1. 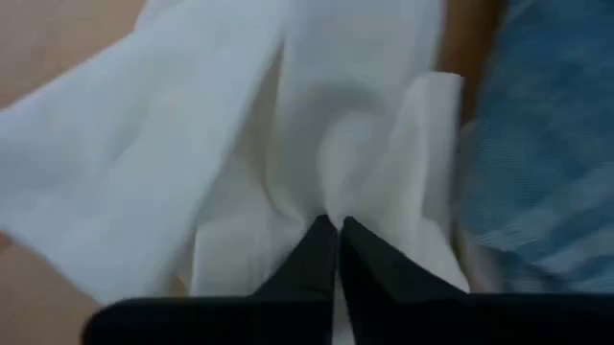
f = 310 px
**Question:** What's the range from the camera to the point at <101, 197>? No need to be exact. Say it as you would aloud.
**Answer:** one hundred sixteen millimetres

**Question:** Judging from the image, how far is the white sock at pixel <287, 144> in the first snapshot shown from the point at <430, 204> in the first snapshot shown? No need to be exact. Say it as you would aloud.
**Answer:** sixty millimetres

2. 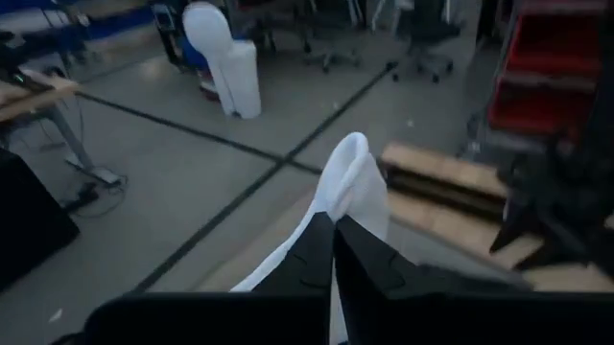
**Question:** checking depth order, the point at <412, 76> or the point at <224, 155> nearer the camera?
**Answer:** the point at <224, 155>

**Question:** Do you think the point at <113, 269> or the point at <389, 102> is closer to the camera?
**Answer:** the point at <113, 269>

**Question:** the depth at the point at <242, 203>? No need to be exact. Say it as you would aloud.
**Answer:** one thousand eight hundred forty-seven millimetres

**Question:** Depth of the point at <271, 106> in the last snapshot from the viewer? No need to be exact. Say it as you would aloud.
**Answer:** two thousand eight hundred twenty-two millimetres

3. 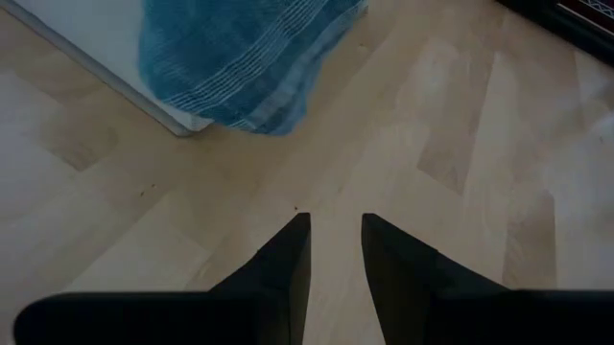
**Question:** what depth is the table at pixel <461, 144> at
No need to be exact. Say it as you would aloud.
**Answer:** two hundred eighty-two millimetres

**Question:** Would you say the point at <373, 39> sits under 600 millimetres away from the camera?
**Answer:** yep

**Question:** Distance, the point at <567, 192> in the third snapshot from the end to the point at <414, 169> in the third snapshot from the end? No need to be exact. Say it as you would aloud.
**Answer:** forty-six millimetres

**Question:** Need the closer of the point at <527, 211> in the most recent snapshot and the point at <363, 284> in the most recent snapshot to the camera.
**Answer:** the point at <363, 284> in the most recent snapshot

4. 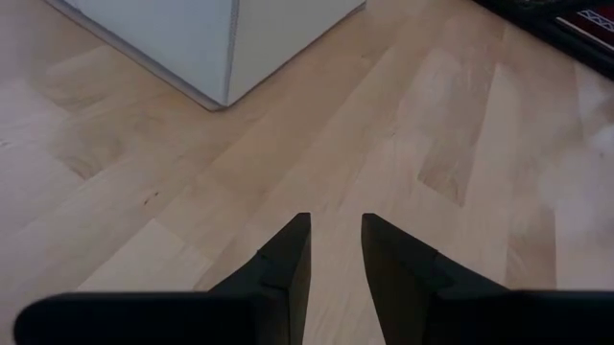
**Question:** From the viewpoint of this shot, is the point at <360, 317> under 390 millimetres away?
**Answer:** yep

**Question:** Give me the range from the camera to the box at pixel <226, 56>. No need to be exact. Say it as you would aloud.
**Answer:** one hundred eighty-nine millimetres

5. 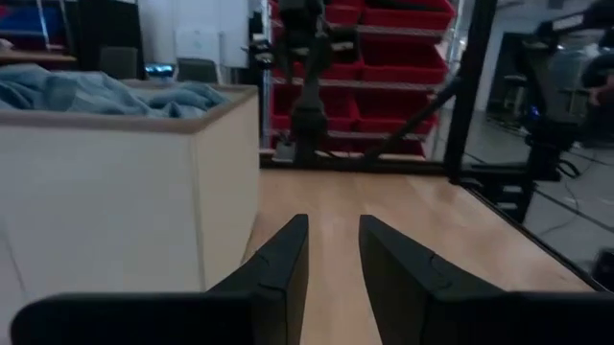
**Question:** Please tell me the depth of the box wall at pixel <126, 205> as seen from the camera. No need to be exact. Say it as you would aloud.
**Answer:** two hundred twelve millimetres

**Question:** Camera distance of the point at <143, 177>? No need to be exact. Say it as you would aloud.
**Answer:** two hundred four millimetres

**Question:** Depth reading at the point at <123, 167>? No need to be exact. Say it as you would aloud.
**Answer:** two hundred two millimetres

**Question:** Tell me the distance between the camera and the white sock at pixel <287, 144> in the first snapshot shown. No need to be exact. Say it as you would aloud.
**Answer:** one hundred eighteen millimetres

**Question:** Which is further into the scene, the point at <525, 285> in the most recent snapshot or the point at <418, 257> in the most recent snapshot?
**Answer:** the point at <525, 285> in the most recent snapshot

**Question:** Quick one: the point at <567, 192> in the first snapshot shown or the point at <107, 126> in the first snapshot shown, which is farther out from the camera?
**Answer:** the point at <107, 126> in the first snapshot shown

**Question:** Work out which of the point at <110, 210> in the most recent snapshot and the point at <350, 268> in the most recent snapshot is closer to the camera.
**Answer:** the point at <110, 210> in the most recent snapshot

